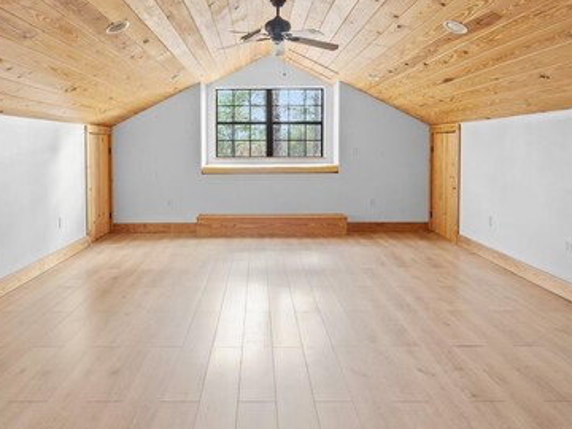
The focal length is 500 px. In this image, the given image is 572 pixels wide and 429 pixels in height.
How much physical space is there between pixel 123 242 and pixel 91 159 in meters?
1.15

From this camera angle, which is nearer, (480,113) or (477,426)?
(477,426)

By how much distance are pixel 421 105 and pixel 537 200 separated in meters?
2.09

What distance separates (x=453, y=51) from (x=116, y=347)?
10.4 ft

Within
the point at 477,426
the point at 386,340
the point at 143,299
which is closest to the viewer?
the point at 477,426

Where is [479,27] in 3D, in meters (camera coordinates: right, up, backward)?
(1.21, 1.18, -3.11)

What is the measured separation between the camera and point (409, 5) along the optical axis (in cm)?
317

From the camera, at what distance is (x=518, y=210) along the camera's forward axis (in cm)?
498

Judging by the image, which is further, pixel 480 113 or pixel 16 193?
pixel 480 113

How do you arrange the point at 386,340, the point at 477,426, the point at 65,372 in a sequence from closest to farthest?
1. the point at 477,426
2. the point at 65,372
3. the point at 386,340

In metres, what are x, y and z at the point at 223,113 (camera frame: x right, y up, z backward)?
(-0.99, 1.57, -7.57)

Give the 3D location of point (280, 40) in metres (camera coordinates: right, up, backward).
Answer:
(-0.05, 1.48, -4.11)

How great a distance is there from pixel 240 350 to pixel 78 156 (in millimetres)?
3942

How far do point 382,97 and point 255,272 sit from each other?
3.36 m

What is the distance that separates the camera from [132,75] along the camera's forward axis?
183 inches

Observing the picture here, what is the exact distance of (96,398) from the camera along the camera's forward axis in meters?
2.48

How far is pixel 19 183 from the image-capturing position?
441 centimetres

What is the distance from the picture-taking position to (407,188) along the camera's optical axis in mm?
7331

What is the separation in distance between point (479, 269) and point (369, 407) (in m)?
3.10

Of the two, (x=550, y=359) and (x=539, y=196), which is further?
(x=539, y=196)

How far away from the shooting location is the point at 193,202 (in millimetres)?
7142

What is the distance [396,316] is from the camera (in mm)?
3717

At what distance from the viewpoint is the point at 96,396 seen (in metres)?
2.49
